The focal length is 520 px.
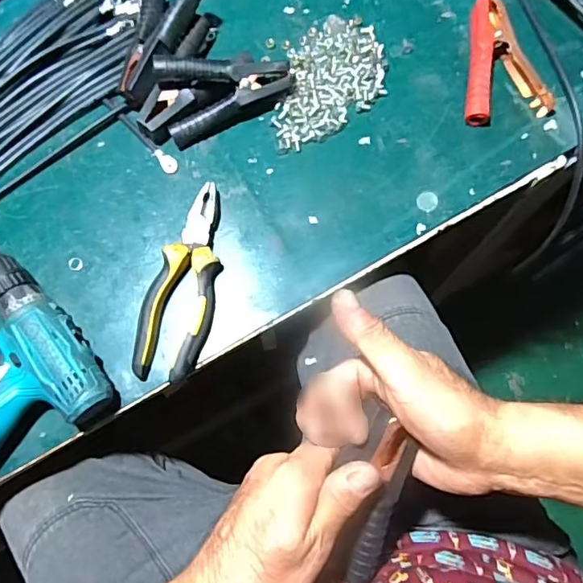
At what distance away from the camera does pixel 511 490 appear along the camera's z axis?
30.8cm

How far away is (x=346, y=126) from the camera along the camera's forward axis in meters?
0.557

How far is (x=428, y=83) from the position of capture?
0.573m

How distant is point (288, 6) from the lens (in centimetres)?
60.6

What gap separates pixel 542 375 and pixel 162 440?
88.4 cm

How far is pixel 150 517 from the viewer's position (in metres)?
0.487

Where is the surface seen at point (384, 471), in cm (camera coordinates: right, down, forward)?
(6.0, 11.8, 33.6)

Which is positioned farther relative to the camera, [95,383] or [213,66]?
[213,66]

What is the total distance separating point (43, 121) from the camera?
0.566 metres

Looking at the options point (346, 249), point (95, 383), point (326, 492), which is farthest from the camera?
point (346, 249)

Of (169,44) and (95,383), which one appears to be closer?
(95,383)

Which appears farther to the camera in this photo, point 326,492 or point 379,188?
point 379,188

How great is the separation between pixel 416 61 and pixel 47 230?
0.436m

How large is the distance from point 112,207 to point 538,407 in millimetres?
437

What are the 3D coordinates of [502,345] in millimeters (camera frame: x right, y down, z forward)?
(485, 127, 1227)

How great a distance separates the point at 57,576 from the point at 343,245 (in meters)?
0.420

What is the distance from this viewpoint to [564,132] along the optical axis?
55.3 cm

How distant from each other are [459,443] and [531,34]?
481 mm

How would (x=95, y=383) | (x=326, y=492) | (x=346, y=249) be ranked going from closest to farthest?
(x=326, y=492), (x=95, y=383), (x=346, y=249)

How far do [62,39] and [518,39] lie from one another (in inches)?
19.61

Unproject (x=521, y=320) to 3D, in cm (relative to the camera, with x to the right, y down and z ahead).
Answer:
(52.5, 6.9, 122.6)

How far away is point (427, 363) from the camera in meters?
0.308

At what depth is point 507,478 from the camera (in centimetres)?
30.4
